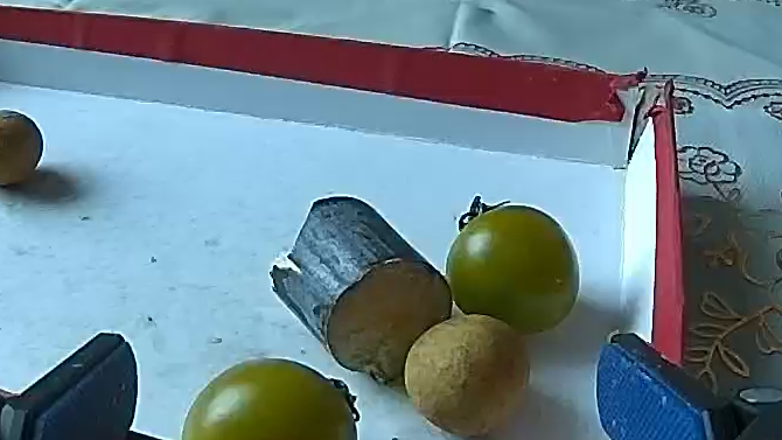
Input: From which side of the photo should a sideways-moving cover start so that the green tomato at (269, 412) stays visible longer than the small brown fruit at (469, 364), left or right?
Output: right
Input: Does nudging the green tomato at (269, 412) on its right side, as the camera sees it, move it closer or farther, relative to the small brown fruit at (469, 364)?
Output: farther
